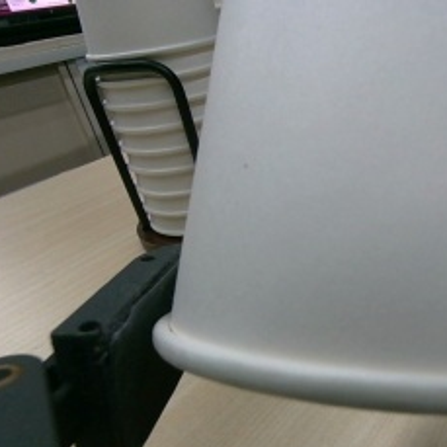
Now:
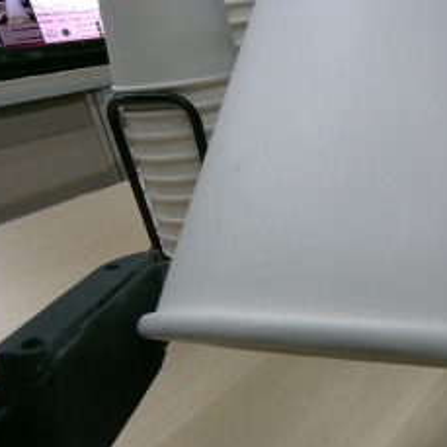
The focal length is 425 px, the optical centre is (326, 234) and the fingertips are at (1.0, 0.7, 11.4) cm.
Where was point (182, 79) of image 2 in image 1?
[161, 44]
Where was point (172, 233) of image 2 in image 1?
[159, 208]
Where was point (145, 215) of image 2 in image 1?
[130, 190]
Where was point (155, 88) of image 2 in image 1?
[132, 56]
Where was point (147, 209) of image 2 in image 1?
[132, 184]
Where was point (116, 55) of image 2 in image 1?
[88, 21]
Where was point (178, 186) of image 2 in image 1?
[163, 159]
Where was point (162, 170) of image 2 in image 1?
[146, 143]
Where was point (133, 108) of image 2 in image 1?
[111, 77]
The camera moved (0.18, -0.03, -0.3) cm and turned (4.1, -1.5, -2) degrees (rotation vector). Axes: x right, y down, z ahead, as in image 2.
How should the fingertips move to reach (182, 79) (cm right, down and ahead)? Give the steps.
Match in image 1: (161, 44)
Lens distortion: small
Corrected for the turn = (161, 44) rotated by (-4.1, 1.5, 2) degrees = (184, 76)
Parallax in y = 76 - 79 = -3 px, too small to triangulate
Estimated depth ~ 24.8 cm
Right of the camera = (x - centre x) * depth / focal length = (182 - 326) * 24.8 / 425 = -8.4 cm
Down from the camera = (y - centre y) * depth / focal length = (79 - 234) * 24.8 / 425 = -9.0 cm
From the fingertips = (right, down, depth) - fingertips = (-8.4, -9.0, 24.8) - (1.0, 0.7, 11.4) = (-9.4, -9.7, 13.4) cm
Between the fingers? no
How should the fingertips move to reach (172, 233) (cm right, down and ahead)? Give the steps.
Match in image 1: (159, 208)
Lens distortion: small
Corrected for the turn = (159, 208) rotated by (-4.1, 1.5, 2) degrees = (173, 233)
Parallax in x = 173 - 172 = 1 px, too small to triangulate
Estimated depth ~ 29.5 cm
Right of the camera = (x - centre x) * depth / focal length = (172 - 326) * 29.5 / 425 = -10.7 cm
Down from the camera = (y - centre y) * depth / focal length = (233 - 234) * 29.5 / 425 = -0.1 cm
From the fingertips = (right, down, depth) - fingertips = (-10.7, -0.1, 29.5) - (1.0, 0.7, 11.4) = (-11.7, -0.8, 18.1) cm
Between the fingers? no
